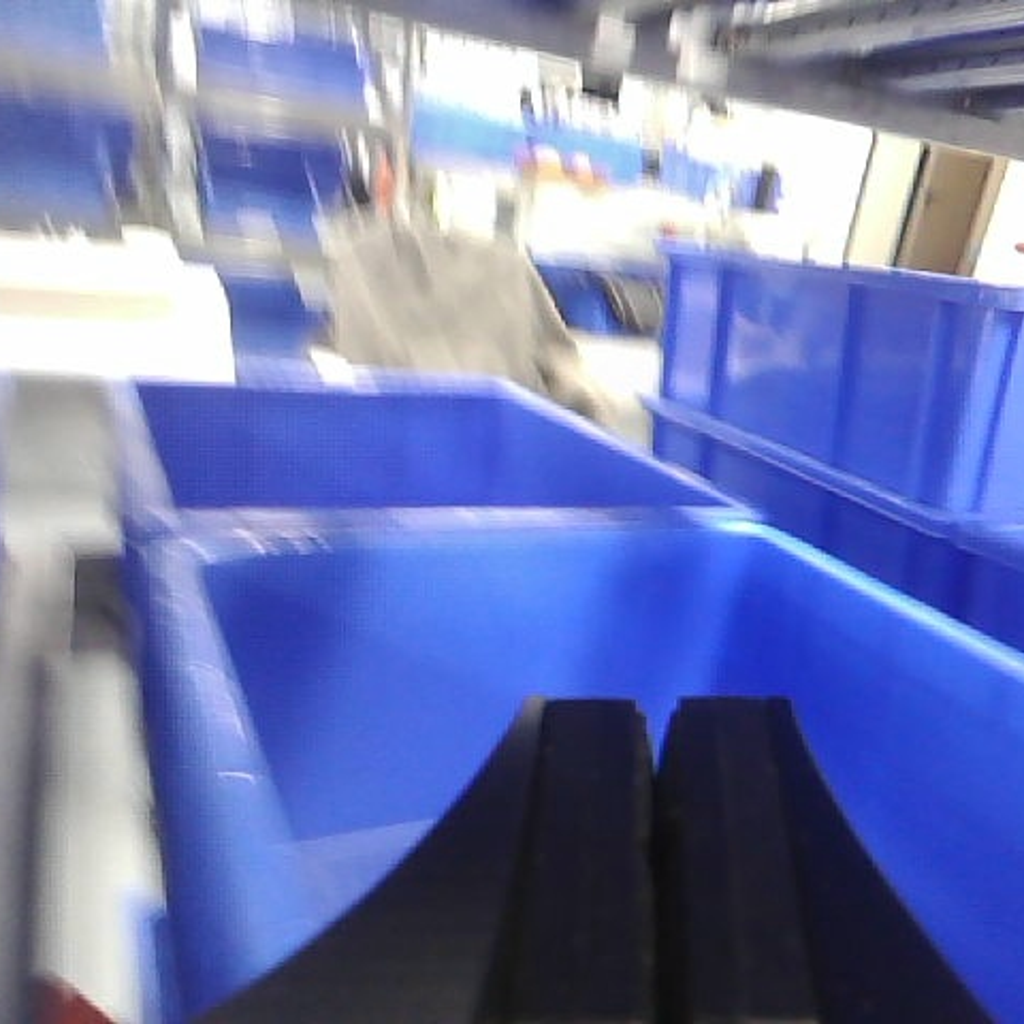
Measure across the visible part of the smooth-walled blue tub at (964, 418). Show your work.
Physical span ≈ 15.0 cm
Endpoints: (953, 511), (981, 284)
Span in pixels = √((981 - 953)² + (511 - 284)²) = 229 px
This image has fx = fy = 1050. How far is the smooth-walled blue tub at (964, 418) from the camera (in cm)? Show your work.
Depth = focal length × physical span / span in pixels = 1050 × 15.0 / 229 = 68.8 cm
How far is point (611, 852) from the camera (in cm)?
9.0
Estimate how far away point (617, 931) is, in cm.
8.0
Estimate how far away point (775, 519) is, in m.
0.857
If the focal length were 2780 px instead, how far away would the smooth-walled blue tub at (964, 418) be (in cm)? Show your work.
Depth = focal length × physical span / span in pixels = 2780 × 15.0 / 229 = 182.1 cm
